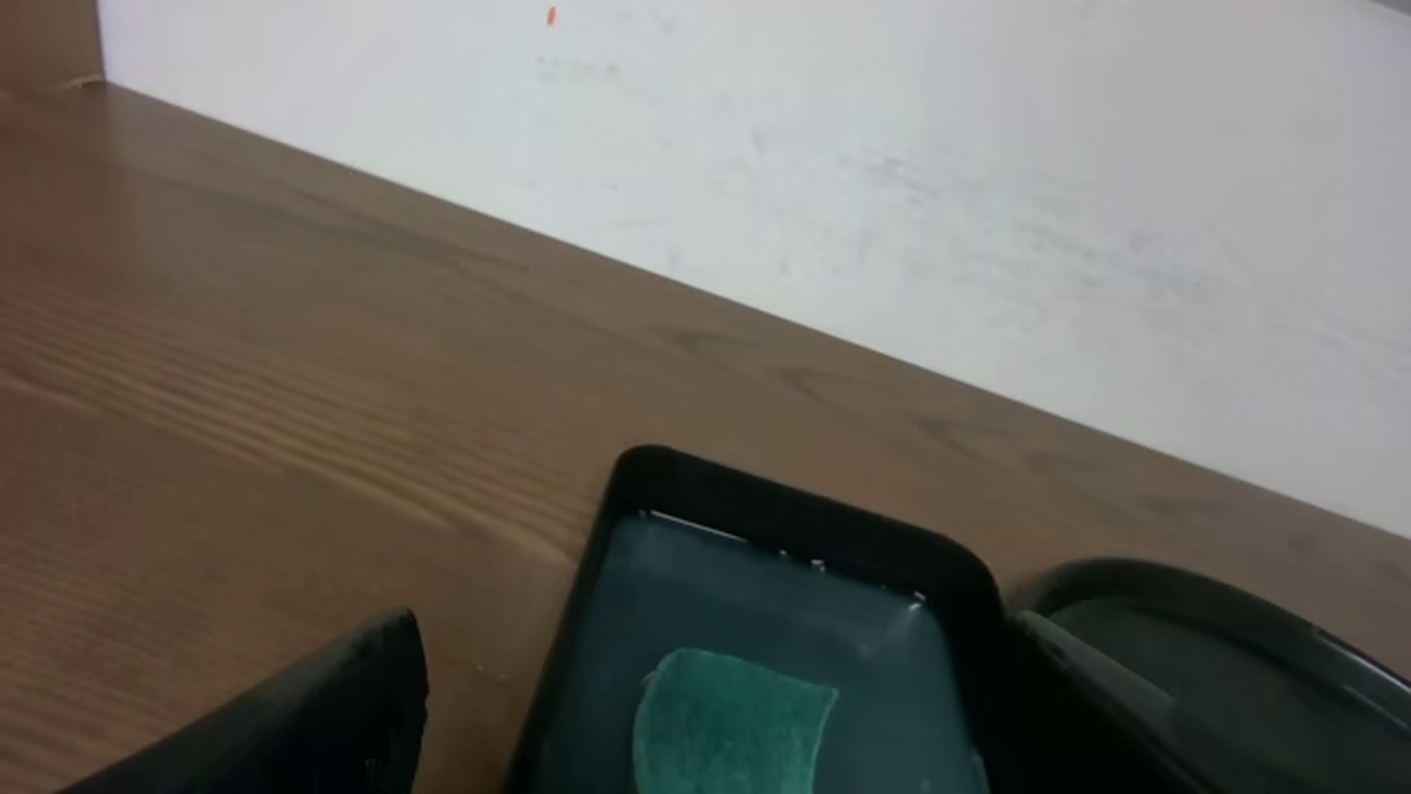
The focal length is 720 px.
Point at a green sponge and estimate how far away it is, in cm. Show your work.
Pixel: (728, 731)
Edge pixels: (636, 721), (825, 721)
Size in the image = 825 - 636 = 189 px
Real size ≈ 6.8 cm
Distance = focal length * real size / size in the image = 720 * 6.8 / 189 = 25.9 cm
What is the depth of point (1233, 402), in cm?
61.3
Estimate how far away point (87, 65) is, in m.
0.577
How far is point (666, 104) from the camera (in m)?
0.550
